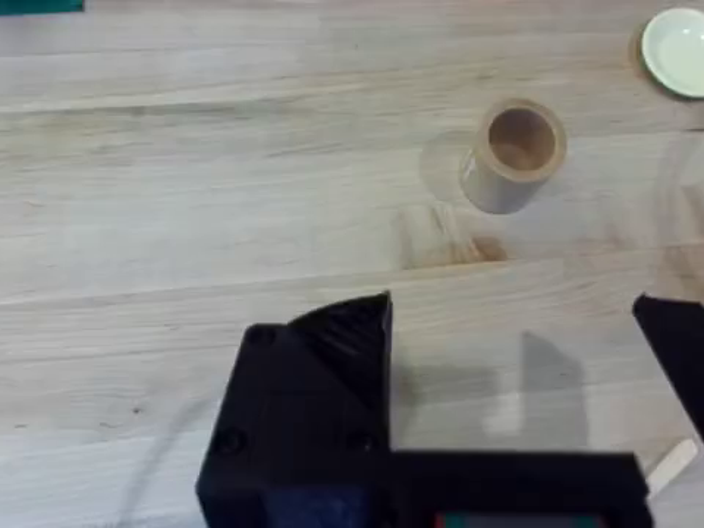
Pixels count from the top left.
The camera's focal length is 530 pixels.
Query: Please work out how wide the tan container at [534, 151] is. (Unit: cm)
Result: 5 centimeters
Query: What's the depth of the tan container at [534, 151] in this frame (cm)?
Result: 36 centimeters
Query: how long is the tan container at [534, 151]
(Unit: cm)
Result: 8 centimeters
